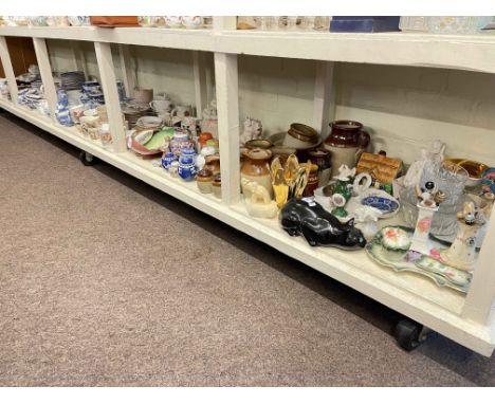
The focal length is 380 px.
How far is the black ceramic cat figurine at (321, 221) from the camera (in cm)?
81.3
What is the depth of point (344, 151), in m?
1.017
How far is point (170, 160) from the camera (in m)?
1.202
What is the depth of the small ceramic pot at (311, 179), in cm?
95.8
